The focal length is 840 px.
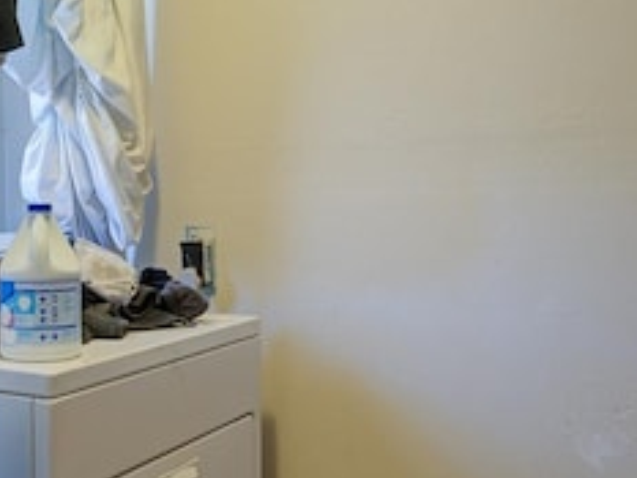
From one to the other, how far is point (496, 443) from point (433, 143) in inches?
26.9

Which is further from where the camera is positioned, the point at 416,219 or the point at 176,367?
the point at 416,219

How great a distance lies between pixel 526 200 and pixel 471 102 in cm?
25

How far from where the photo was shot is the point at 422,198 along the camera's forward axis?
6.61 ft

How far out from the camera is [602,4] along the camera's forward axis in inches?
73.9

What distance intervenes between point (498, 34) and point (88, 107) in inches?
36.9

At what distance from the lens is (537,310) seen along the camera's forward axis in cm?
195

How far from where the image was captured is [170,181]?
7.29 feet

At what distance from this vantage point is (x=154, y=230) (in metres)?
2.24

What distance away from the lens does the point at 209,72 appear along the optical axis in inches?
85.5

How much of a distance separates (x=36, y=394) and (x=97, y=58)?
89cm

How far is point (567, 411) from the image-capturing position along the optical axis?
1.94 metres

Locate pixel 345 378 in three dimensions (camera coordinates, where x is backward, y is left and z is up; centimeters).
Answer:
(-209, -5, -34)

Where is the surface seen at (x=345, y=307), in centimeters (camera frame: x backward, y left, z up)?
(-209, -5, -16)

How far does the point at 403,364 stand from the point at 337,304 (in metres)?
0.21

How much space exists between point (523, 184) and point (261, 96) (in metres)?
0.65

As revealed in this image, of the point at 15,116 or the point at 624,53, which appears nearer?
the point at 624,53

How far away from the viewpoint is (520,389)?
6.45ft

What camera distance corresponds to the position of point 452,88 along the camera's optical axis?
1982 mm

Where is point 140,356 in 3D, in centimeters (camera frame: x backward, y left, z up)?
(-149, 32, -21)
